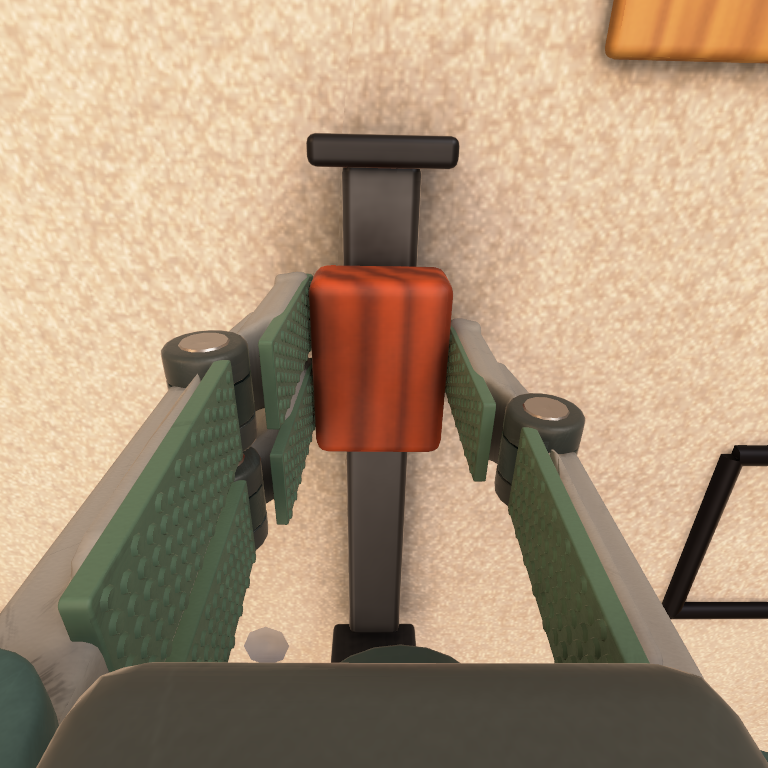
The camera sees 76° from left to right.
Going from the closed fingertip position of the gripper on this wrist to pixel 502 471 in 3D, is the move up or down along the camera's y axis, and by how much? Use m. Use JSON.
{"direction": "down", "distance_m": 0.027}

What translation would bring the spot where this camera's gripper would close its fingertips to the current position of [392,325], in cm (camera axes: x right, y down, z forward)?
(0.5, -1.7, -0.5)

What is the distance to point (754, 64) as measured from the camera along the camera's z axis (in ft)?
0.604

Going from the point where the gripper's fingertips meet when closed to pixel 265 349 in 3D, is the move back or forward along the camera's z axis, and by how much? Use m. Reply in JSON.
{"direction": "back", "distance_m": 0.053}

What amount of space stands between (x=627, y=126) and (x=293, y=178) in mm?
134

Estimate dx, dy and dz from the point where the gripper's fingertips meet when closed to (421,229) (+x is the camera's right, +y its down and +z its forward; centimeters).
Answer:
(1.7, -6.2, 3.3)

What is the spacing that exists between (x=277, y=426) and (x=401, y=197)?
0.337ft

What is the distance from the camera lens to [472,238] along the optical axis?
21.1 cm

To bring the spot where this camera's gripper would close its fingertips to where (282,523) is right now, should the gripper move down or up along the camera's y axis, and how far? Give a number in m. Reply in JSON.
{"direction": "down", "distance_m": 0.045}

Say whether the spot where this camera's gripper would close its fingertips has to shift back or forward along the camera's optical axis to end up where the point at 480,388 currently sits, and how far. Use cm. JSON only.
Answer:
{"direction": "back", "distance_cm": 3.7}

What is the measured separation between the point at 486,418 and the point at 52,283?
20.4cm

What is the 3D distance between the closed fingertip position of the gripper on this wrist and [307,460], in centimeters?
10.9

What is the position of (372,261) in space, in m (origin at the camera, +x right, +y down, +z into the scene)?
(-0.005, -0.049, 0.195)

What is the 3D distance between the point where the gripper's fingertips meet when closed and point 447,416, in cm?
8.4

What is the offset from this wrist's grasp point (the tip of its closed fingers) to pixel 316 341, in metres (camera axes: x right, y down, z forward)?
(-0.022, -0.012, -0.002)

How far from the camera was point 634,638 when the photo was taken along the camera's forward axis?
7.0cm

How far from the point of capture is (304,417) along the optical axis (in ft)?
0.571

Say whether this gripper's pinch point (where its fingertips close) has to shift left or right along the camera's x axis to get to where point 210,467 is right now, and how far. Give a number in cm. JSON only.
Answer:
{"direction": "left", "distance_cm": 3.2}

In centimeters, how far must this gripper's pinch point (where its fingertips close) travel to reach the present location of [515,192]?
9.8

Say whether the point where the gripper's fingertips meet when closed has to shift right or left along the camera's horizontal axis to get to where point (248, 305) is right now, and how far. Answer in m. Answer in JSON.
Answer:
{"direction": "left", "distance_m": 0.061}
